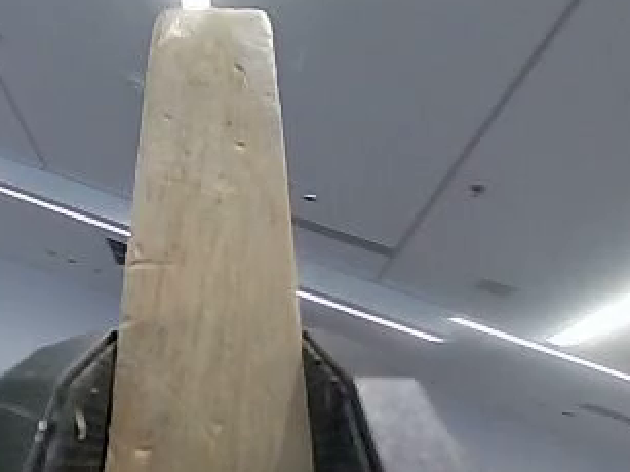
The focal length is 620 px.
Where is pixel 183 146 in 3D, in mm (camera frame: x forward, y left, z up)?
(117, 25, 17)

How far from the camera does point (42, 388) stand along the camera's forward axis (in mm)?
67

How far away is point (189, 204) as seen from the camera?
0.358ft

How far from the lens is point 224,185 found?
4.43 inches

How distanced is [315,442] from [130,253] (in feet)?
0.148

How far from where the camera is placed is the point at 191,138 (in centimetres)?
11.9

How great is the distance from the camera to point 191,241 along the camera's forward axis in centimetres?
10.4

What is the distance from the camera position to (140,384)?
0.087 meters

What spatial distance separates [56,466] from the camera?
60 mm

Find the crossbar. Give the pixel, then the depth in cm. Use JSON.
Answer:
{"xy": [200, 226], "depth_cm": 10.6}

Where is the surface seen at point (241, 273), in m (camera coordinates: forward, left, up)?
(0.102, 0.012, -0.006)

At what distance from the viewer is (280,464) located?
8.4 centimetres
